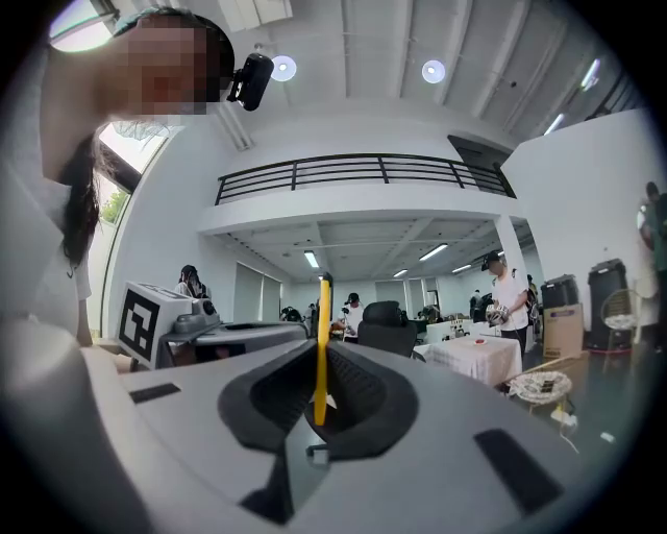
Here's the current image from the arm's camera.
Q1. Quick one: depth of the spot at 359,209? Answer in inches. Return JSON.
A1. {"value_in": 81.8}

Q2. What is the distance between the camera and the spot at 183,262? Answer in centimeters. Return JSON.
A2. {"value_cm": 192.0}

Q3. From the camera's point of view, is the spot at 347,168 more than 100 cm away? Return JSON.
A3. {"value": true}

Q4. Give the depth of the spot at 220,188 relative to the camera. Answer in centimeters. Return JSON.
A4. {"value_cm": 260.1}

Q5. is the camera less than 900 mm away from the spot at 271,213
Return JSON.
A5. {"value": false}

